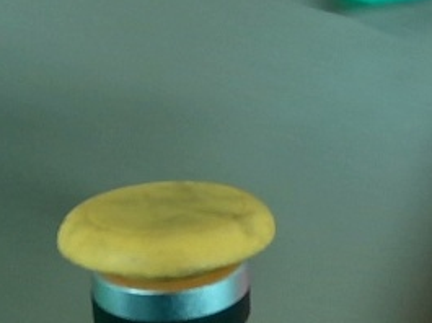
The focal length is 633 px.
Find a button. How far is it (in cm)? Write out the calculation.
Location: (170, 252)
Edges: (57, 233), (274, 233)
Apparent span = 274 - 57 = 217 px
Real span ~ 3.9 cm
Depth = focal length * real span / apparent span = 633 * 3.9 / 217 = 11.4 cm
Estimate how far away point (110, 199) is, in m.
0.125
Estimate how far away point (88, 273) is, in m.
0.399
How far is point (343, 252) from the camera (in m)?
0.395
